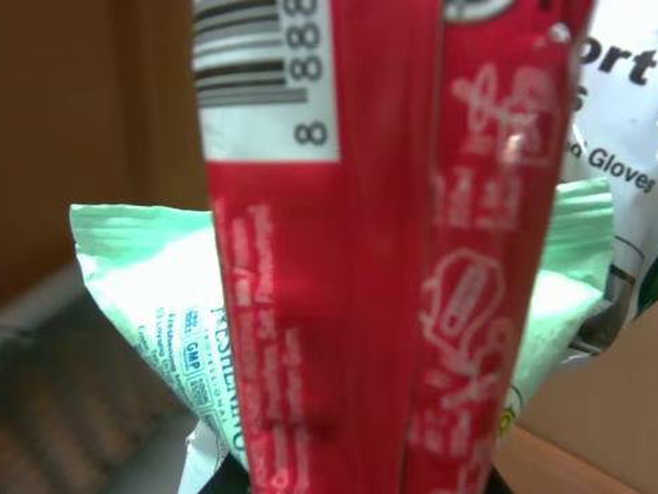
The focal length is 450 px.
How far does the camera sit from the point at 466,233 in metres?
0.053

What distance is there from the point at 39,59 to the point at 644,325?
684 mm

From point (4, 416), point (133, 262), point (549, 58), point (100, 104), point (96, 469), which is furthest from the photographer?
point (100, 104)

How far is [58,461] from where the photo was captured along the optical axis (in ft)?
1.292

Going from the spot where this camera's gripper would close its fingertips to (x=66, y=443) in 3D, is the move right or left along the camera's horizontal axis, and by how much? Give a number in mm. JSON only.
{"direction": "left", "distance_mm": 231}

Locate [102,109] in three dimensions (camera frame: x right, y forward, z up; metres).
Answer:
(-0.257, 0.520, 0.157)

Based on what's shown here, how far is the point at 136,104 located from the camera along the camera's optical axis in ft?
1.827

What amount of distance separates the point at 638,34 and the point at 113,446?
0.524 metres

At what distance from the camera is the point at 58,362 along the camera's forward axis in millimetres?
348

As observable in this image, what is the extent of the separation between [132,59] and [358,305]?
56.6 cm

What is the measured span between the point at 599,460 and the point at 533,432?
0.308 feet

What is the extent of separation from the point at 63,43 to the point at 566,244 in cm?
51.6

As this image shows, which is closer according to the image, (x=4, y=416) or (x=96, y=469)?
(x=4, y=416)

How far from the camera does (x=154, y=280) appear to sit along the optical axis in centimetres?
11.4

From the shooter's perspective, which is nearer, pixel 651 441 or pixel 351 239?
pixel 351 239

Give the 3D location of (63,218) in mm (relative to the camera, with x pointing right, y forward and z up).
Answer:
(-310, 540, 33)

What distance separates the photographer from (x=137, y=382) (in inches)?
17.63

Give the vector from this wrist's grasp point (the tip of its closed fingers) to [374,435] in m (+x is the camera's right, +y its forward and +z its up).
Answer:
(0.001, -0.036, 0.009)

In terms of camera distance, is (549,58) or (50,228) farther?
(50,228)

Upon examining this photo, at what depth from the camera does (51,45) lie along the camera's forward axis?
0.448 metres

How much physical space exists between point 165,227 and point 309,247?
75 millimetres

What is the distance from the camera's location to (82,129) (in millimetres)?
512

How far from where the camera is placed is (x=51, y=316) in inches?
12.75

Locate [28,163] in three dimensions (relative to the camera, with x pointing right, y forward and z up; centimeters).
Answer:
(-31.0, 47.7, 8.6)

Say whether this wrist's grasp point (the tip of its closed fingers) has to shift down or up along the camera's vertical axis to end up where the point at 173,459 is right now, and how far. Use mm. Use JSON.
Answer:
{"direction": "down", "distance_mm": 190}

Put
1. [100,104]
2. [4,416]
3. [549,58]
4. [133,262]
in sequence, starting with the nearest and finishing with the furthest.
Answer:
[549,58], [133,262], [4,416], [100,104]

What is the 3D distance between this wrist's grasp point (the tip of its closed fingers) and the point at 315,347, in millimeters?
43
